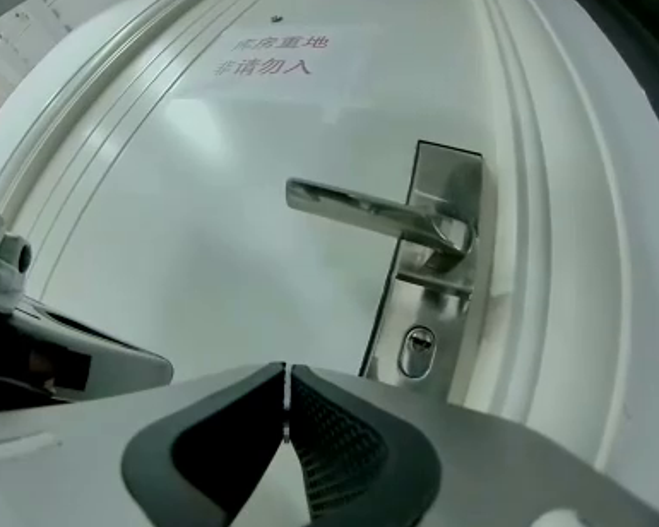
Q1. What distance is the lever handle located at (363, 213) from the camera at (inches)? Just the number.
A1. 6.7

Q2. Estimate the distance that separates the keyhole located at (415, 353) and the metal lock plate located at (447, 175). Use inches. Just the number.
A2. 6.7

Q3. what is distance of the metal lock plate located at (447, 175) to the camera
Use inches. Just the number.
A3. 9.5

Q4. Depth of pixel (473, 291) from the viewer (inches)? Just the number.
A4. 7.8

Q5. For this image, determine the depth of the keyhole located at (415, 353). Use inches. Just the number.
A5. 7.6

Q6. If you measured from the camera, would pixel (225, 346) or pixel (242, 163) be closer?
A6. pixel (225, 346)

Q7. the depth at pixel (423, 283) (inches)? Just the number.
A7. 8.0

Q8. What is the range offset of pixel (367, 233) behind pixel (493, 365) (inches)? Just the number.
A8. 2.6

